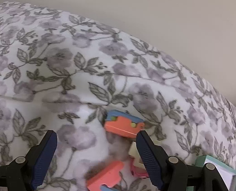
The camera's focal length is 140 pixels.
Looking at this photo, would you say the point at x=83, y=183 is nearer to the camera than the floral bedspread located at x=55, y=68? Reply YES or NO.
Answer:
YES
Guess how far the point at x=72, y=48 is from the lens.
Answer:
The point at x=72, y=48 appears at a camera distance of 0.314 metres.
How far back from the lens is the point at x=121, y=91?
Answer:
Along the camera's viewing axis, the point at x=121, y=91 is 0.288 metres out.
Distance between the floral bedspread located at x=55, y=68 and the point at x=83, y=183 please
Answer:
The real-world distance between the floral bedspread located at x=55, y=68 and the point at x=83, y=183 is approximately 0.238 metres.
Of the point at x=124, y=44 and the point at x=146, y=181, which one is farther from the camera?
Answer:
Of the point at x=146, y=181 and the point at x=124, y=44, the more distant from the viewpoint is the point at x=124, y=44.
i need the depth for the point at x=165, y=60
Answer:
The camera sees the point at x=165, y=60 at a depth of 0.379 metres.
